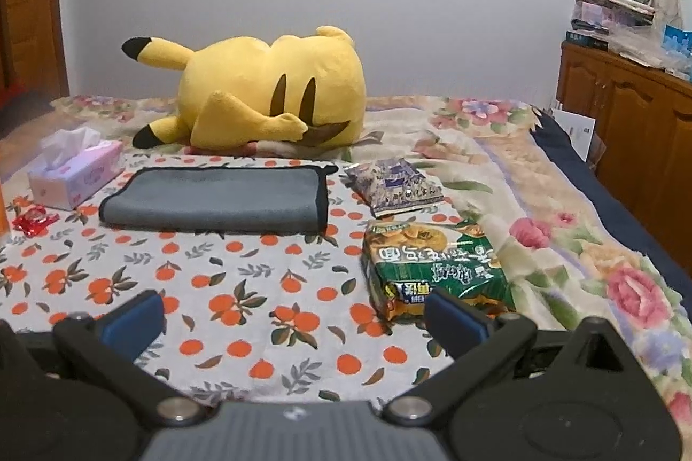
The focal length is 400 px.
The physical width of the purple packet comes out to 11.1 centimetres.
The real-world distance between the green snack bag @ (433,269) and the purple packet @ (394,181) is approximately 21.4 centimetres.
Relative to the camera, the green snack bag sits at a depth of 35.7 centimetres.
